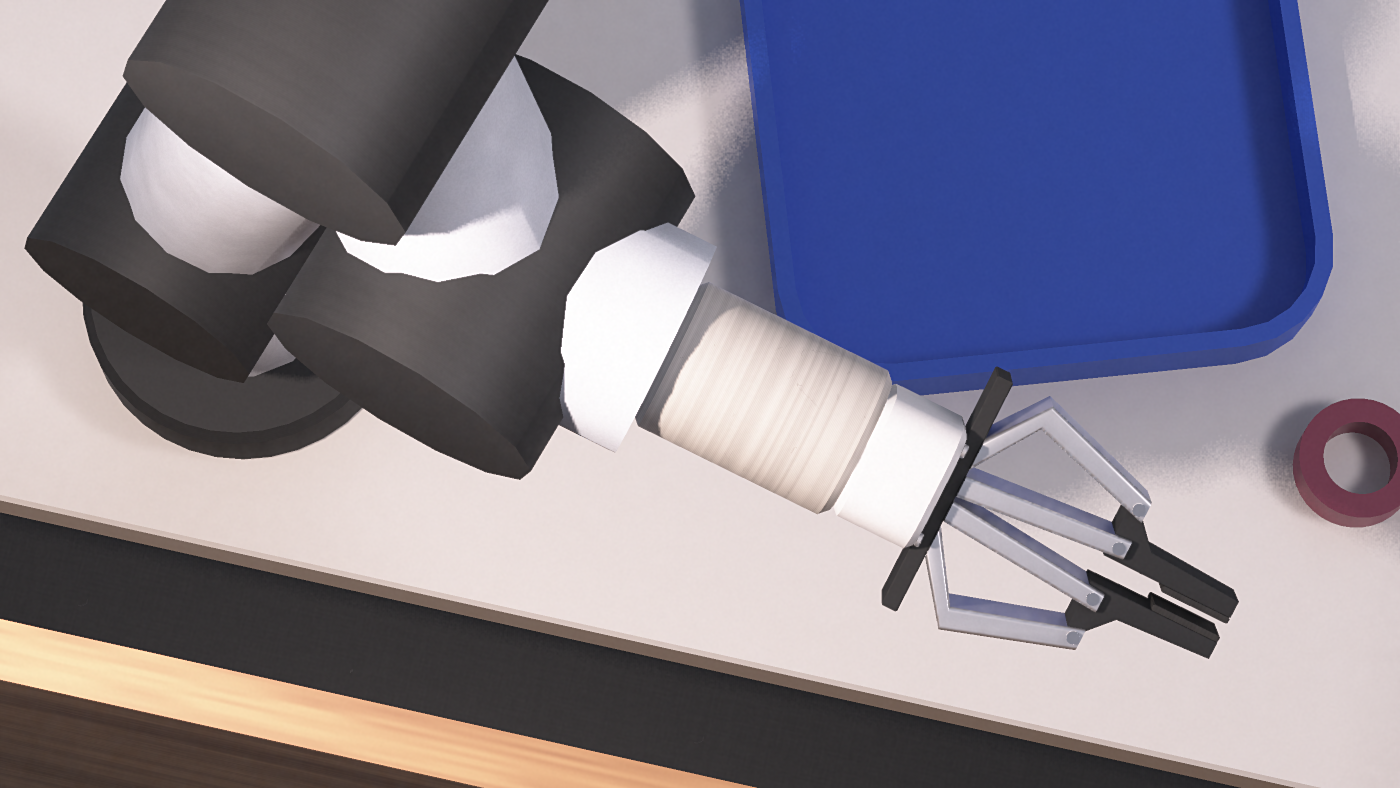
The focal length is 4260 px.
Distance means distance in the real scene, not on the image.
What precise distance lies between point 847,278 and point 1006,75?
118 millimetres

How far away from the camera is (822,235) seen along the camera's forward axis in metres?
1.868

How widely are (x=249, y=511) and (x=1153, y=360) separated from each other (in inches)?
15.55

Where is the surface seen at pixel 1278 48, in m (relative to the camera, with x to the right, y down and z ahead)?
(0.256, -0.153, 1.886)

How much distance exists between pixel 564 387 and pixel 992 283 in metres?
0.468

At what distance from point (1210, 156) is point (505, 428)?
561 mm

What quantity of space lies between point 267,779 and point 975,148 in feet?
1.710

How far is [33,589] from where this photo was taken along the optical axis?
2.486m

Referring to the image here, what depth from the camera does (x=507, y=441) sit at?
4.652ft

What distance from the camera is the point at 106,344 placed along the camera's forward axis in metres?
1.817

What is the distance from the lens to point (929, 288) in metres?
1.863

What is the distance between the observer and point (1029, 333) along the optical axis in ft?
6.097

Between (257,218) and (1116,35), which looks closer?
(257,218)

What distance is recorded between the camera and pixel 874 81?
74.29 inches

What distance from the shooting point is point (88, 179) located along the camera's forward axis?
65.21 inches

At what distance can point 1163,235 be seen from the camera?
73.65 inches

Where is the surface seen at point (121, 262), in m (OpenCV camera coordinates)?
(-0.222, -0.050, 1.635)

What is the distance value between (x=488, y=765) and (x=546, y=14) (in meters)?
0.556

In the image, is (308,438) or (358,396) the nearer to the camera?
(358,396)

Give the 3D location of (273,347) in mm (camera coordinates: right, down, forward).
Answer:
(-179, -19, 1787)
